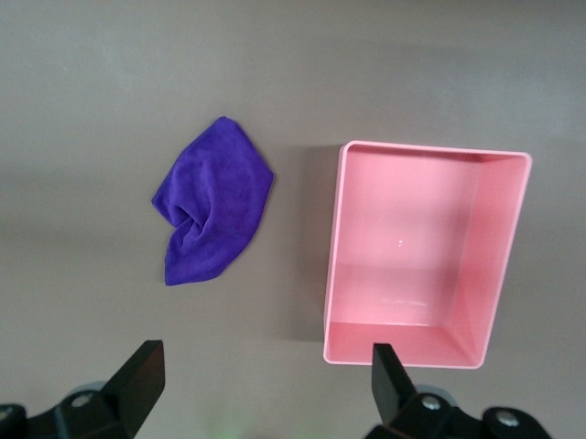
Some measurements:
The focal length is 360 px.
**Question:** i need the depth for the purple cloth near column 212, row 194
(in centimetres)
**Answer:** 52.7 cm

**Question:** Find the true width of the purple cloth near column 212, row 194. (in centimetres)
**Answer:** 15.9 cm

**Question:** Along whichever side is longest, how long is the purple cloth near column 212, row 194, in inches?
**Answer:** 10.1 in

